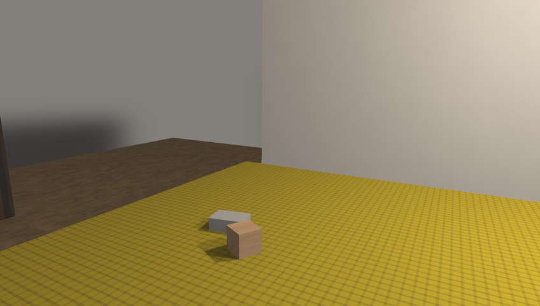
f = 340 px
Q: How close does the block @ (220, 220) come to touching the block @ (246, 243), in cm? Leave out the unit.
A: 3
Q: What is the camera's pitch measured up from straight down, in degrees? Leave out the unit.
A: 78
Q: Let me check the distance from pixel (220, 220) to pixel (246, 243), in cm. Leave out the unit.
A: 9
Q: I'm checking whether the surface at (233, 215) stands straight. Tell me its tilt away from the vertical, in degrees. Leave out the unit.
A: 90
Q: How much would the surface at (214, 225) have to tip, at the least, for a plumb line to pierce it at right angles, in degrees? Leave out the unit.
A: 90
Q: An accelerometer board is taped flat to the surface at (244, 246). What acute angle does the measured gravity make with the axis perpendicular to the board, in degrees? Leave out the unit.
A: 90
